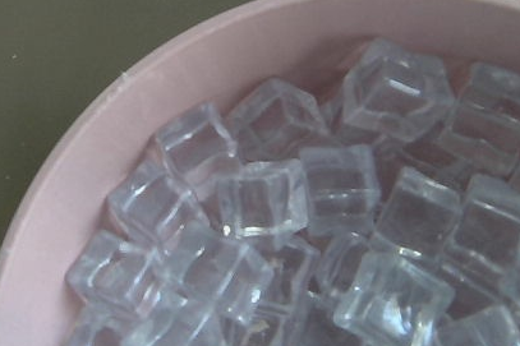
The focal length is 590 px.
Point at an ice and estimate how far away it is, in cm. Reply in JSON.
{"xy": [340, 174], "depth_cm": 18.3}
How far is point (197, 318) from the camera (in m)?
0.174
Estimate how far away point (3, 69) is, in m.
0.266
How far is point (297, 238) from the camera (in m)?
0.182
